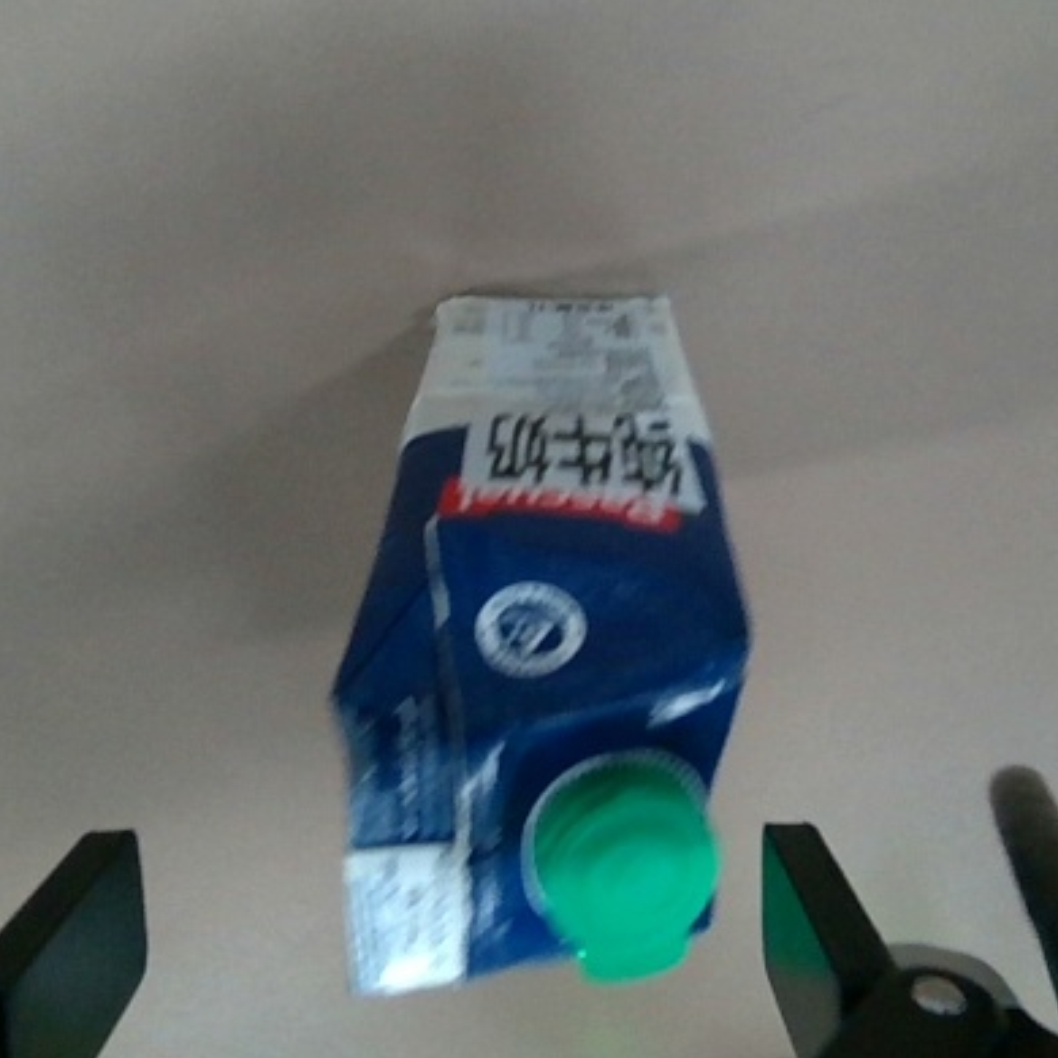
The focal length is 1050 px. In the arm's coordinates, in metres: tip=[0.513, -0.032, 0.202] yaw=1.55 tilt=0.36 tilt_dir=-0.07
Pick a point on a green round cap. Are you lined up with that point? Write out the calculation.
Green round cap: pixel (628, 861)
Spot straight below the gripper: (456, 795)
Error right in the picture ≈ 0.027 m
Error up in the picture ≈ -0.008 m
Picture right, in the arm's axes = (cos(yaw), sin(yaw)) = (cos(1.55), sin(1.55)) = (0.021, 1.000)
Picture up, in the arm's axes = (-sin(yaw), cos(yaw)) = (-1.000, 0.021)
Move = error right * picture right + error up * picture up = 0.027 * (0.021, 1.000) + (-0.008) * (-1.000, 0.021) = (0.009, 0.027) m
Goal = tip + move = (0.513, -0.032) + (0.009, 0.027) = (0.522, -0.005) m
Length of the move = sqrt(0.009^2 + 0.027^2) = 0.028 m
Lined up (within 0.02 m)? 0.028 >= 0.02, so no
